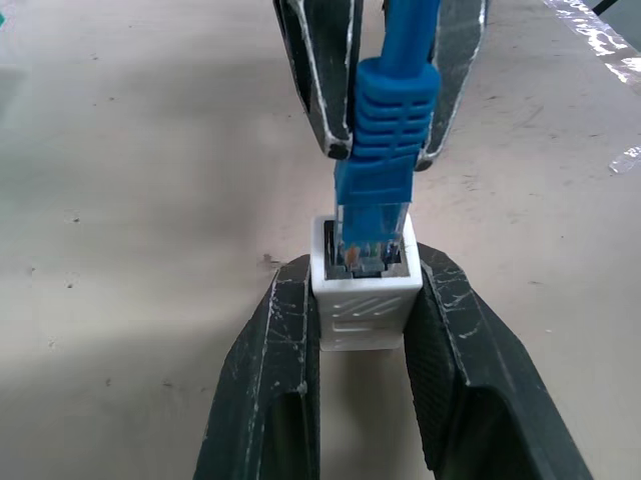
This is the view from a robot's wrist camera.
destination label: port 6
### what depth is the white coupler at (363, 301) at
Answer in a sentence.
The white coupler at (363, 301) is at a depth of 8.0 cm.

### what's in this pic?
Black gripper fingers hold a white coupler while a second gripper holds a blue cable connector at its opening, above a scuffed pale surface.

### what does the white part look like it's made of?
It looks like plastic.

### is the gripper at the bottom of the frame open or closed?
It's closed on the white part.

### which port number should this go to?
It should go to port 6.

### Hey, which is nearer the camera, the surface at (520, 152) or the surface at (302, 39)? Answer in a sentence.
In this photo, of the surface at (520, 152) and the surface at (302, 39), the one closer to the camera is the surface at (302, 39).

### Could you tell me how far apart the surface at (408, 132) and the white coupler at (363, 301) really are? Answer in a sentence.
The estimated distance from the white coupler at (363, 301) to the surface at (408, 132) is 3.6 cm.

